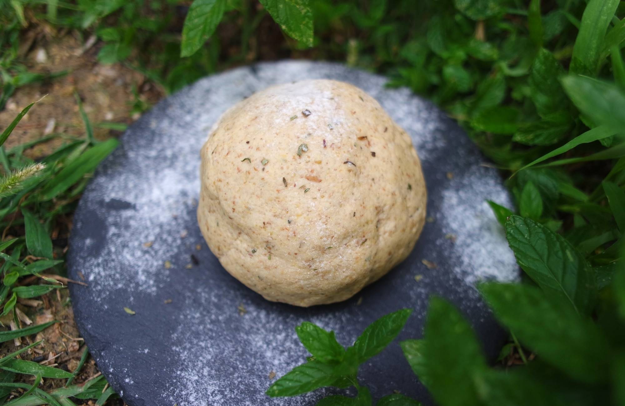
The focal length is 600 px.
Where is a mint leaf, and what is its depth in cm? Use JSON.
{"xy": [551, 328], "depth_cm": 24.7}
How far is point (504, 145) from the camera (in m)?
0.482
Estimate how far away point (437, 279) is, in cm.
40.8
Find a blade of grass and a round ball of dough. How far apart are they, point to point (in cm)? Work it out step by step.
Blade of grass: at (574, 143), depth ≈ 36.5 cm
Round ball of dough: at (310, 192), depth ≈ 34.6 cm
Difference in the image plane ≈ 16.2 cm
Depth difference = 36.5 - 34.6 = 1.9 cm
Total distance = √(difference in the image plane² + depth difference²) = √(16.2² + 1.9²) = 16.3 cm
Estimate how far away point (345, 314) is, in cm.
39.5
